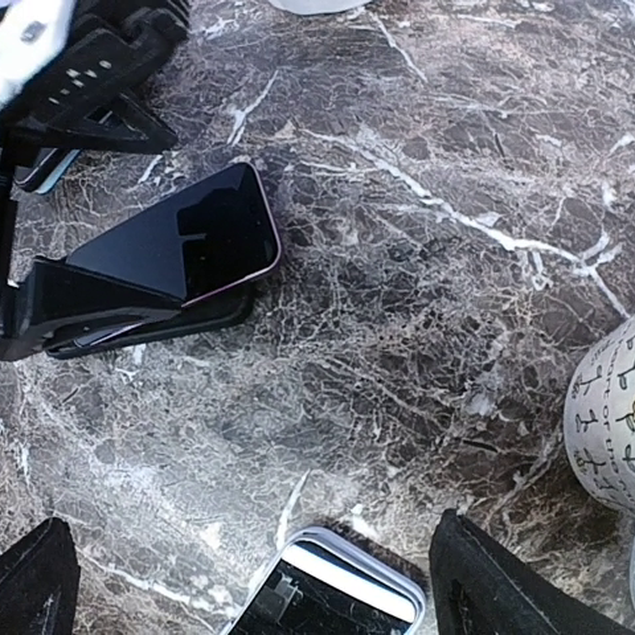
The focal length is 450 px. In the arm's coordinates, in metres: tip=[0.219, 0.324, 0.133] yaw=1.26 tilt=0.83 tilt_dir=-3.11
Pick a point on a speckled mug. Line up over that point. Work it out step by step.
Speckled mug: at (626, 422)
Spot straight below the gripper: (345, 502)
Error right in the image ≈ 0.102 m
Error up in the image ≈ 0.021 m
Image right, in the arm's axes = (cos(yaw), sin(yaw)) = (cos(1.26), sin(1.26)) = (0.306, 0.952)
Image up, in the arm's axes = (-sin(yaw), cos(yaw)) = (-0.952, 0.306)
Move = error right × image right + error up × image up = 0.102 × (0.306, 0.952) + 0.021 × (-0.952, 0.306) = (0.011, 0.104) m
Goal = tip + move = (0.219, 0.324) + (0.011, 0.104) = (0.230, 0.428) m
Distance to move = √(0.011² + 0.104²) = 0.105 m
Lined up before the move (within 0.02 m)? 0.105 ≥ 0.02, so no
